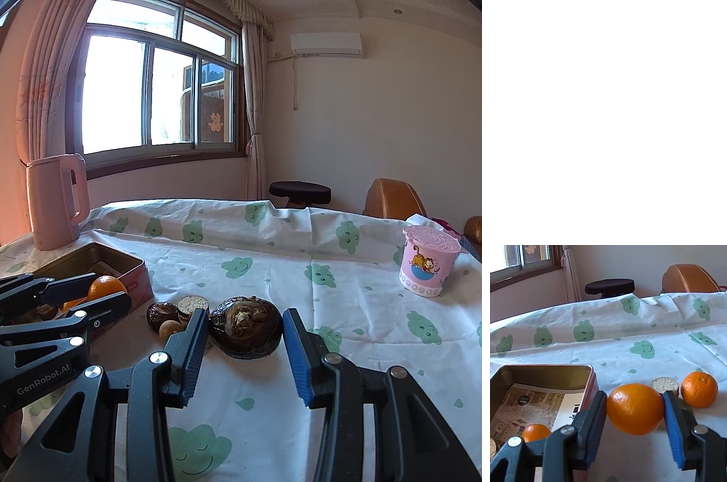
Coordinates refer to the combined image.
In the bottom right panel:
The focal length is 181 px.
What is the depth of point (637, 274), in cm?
230.8
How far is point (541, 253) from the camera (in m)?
1.770
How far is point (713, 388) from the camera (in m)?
0.191
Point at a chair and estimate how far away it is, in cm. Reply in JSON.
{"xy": [687, 278], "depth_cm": 125.6}
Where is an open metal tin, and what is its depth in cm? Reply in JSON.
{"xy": [545, 366], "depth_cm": 21.2}
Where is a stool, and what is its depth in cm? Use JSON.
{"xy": [610, 286], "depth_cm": 190.1}
